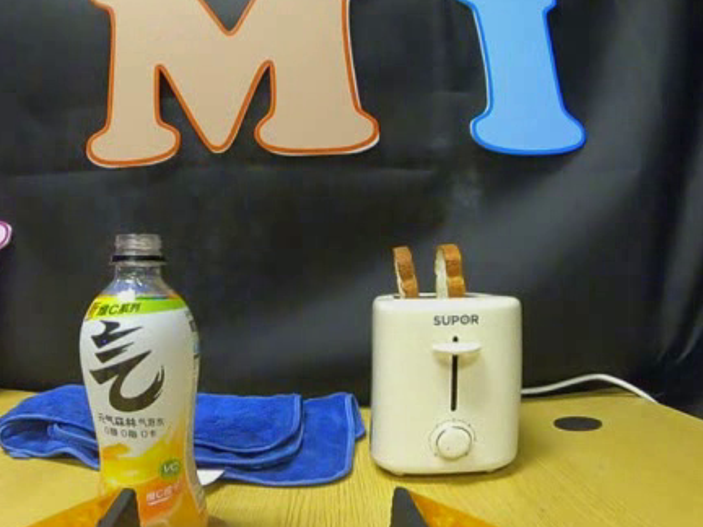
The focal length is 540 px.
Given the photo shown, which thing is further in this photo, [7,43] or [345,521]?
[7,43]

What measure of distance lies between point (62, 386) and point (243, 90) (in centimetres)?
49.7

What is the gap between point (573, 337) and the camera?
67.4cm

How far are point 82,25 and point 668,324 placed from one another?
3.168 feet

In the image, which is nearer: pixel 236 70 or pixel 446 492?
pixel 446 492

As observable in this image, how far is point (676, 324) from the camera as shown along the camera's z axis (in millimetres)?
668

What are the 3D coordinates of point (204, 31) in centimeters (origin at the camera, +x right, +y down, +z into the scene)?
(-18.9, -35.9, 62.2)

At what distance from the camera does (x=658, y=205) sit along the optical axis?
66.0 centimetres

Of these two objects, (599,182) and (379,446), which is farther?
(599,182)

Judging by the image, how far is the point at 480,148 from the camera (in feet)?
2.211

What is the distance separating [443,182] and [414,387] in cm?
34.4

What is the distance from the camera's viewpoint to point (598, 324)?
0.674 meters

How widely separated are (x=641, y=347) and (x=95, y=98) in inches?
33.93

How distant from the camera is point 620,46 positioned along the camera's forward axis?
65.7cm

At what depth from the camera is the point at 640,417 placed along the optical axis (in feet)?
1.781

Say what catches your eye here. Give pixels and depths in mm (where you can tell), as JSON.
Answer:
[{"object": "white toaster", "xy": [445, 384], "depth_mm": 438}, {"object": "water bottle", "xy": [140, 392]}]

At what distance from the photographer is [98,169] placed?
611 millimetres

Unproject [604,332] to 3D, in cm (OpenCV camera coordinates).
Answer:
(36.2, 10.7, 67.5)
